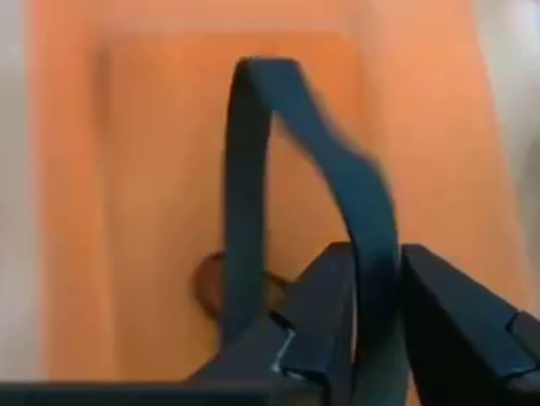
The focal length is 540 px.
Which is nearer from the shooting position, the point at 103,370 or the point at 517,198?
the point at 103,370

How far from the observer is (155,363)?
0.620 feet

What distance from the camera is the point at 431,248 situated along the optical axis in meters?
0.212

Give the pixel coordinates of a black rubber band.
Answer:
[260,92]

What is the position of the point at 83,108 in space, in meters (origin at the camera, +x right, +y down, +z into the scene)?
(-0.066, -0.034, 0.201)

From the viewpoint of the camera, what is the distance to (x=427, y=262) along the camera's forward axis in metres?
0.094

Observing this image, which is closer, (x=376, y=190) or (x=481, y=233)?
(x=376, y=190)

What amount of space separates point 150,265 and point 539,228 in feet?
0.537

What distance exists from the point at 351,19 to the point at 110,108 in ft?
0.336

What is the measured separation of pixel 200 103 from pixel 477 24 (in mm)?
136

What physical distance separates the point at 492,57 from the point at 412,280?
18.6 centimetres

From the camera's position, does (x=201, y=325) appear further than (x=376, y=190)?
Yes

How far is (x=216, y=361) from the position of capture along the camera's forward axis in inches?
2.49

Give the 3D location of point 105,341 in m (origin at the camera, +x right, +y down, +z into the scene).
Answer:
(-0.053, 0.046, 0.189)

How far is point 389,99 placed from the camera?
0.220m

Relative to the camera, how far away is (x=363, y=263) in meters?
0.100

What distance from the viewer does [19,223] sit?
191 mm

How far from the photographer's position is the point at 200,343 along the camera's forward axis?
0.193m
